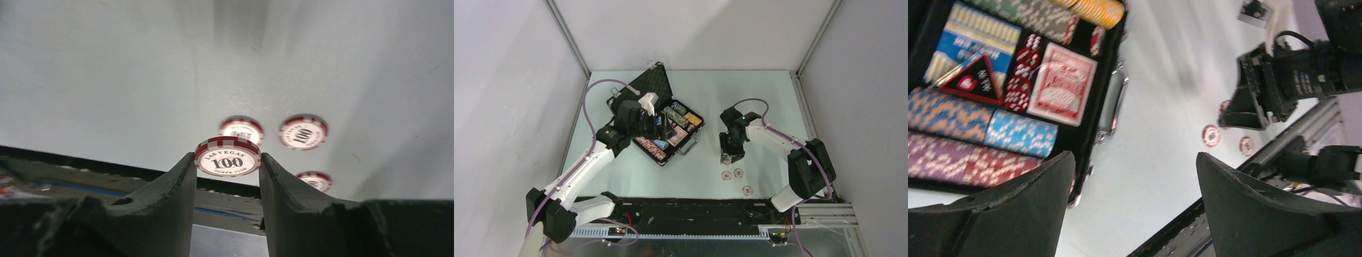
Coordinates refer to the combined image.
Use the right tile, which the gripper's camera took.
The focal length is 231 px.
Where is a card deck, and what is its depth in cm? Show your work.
Position in the image: (1062, 84)
Edge pixels: (1052, 119), (1071, 51)
Span in pixels = √((1071 − 1052)² + (119 − 51)²) = 71 px
Physical span ≈ 9.2 cm
Depth = focal length × physical span ÷ span in pixels = 231 × 9.2 ÷ 71 = 29.9 cm
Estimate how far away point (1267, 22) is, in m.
0.265
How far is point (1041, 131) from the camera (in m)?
0.261
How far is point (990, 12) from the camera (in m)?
0.256
